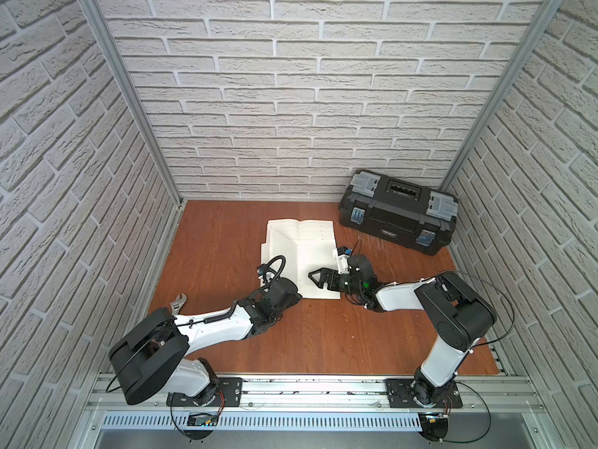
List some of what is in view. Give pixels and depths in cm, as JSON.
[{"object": "black grey toolbox", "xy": [418, 219], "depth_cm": 94.6}]
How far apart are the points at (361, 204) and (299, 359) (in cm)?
57.1
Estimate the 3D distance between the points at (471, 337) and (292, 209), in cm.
84.3
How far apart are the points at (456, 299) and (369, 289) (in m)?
0.247
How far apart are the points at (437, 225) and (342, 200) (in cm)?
34.9
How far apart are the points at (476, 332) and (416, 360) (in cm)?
39.7
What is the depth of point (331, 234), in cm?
110.5
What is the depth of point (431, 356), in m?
0.611
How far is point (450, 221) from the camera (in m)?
0.931
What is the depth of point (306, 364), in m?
0.806
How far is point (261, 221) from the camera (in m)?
1.161
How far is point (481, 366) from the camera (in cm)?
80.5
